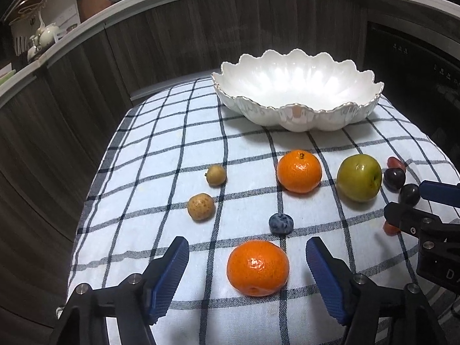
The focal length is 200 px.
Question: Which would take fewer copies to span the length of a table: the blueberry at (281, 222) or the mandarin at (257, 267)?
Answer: the mandarin

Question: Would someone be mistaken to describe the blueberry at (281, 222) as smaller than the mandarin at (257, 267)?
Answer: no

